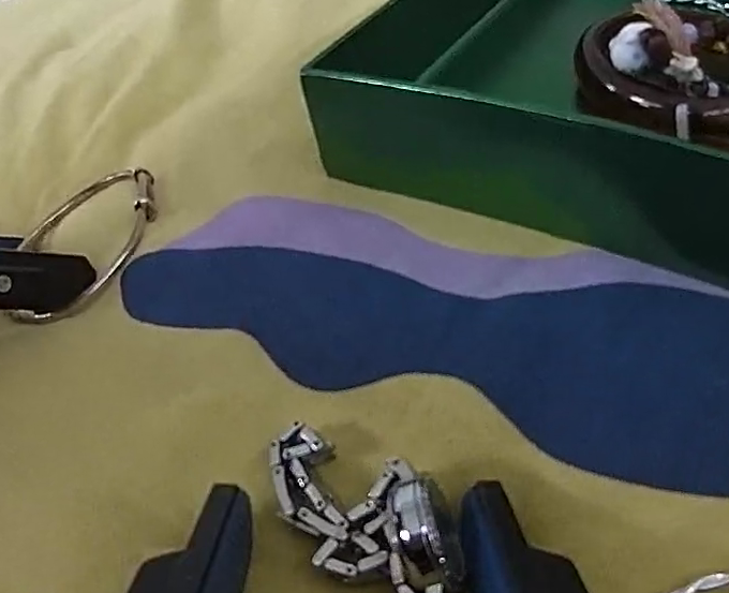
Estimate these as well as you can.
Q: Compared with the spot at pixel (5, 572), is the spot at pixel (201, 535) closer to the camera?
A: yes
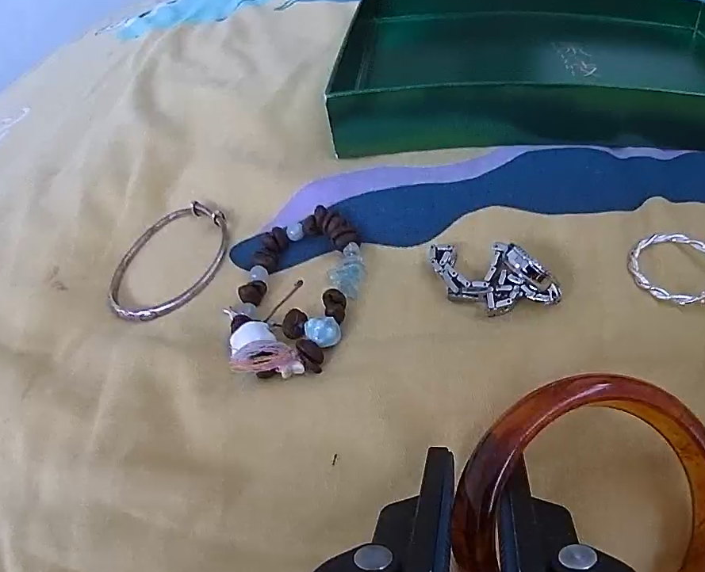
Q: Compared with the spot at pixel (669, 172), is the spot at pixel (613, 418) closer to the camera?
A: yes
